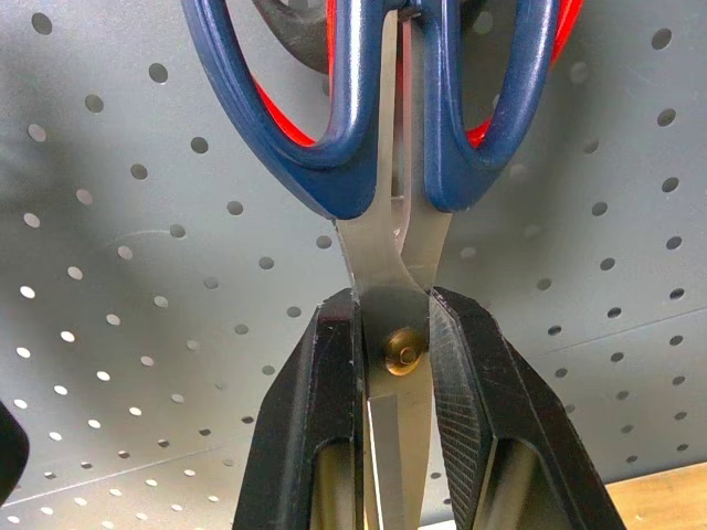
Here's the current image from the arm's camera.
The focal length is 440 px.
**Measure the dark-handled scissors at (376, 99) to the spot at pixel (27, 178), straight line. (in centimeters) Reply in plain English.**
Roughly 13.7 cm in a straight line.

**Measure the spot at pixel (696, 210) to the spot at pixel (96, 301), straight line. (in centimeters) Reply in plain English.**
Roughly 23.3 cm in a straight line.

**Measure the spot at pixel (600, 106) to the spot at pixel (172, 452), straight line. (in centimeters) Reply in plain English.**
Roughly 23.8 cm in a straight line.

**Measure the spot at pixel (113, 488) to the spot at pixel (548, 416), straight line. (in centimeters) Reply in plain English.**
Roughly 25.0 cm in a straight line.

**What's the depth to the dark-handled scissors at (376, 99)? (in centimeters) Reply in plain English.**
About 7.4 cm.

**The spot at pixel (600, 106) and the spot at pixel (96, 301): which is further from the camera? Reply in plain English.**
Probably the spot at pixel (96, 301).

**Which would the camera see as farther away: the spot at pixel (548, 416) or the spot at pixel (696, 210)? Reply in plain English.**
I think the spot at pixel (696, 210).

